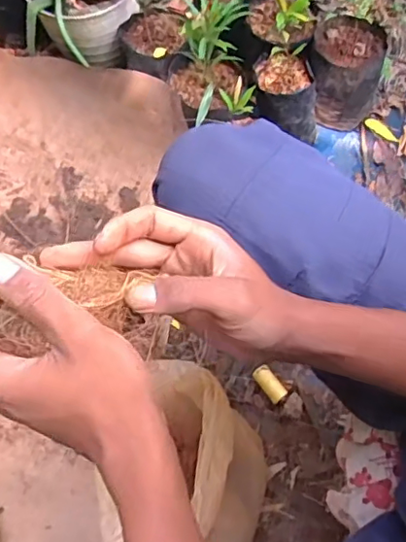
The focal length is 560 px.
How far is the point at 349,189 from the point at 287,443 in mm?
485

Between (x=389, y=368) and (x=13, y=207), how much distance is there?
70.1 centimetres

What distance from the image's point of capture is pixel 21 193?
92.0 centimetres

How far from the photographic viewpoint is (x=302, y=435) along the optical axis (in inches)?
31.99

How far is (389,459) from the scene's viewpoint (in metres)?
0.60

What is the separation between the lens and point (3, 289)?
0.995ft

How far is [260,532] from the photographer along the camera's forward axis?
2.490 feet

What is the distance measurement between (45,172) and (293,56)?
0.44 meters

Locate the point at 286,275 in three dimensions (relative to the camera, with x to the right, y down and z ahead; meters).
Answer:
(0.060, 0.003, 0.404)

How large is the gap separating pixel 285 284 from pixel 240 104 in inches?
12.55

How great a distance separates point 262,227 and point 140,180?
1.799 ft

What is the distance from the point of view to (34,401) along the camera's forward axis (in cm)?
30.1

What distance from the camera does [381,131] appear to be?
897 millimetres

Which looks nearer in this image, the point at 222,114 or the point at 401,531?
the point at 401,531

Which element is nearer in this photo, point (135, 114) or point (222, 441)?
point (222, 441)

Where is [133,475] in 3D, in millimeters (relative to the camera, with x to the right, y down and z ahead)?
(-33, 100, 296)

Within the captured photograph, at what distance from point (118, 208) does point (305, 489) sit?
0.49 metres

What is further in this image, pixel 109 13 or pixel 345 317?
pixel 109 13

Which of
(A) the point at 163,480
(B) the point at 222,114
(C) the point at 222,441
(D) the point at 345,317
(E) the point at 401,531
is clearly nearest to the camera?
(A) the point at 163,480

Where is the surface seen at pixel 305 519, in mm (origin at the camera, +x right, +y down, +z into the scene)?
(136, 322, 764)

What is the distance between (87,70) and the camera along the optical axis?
0.84m

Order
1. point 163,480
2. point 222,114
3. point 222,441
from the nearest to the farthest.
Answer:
point 163,480 → point 222,441 → point 222,114

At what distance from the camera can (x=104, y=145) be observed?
93.1 centimetres
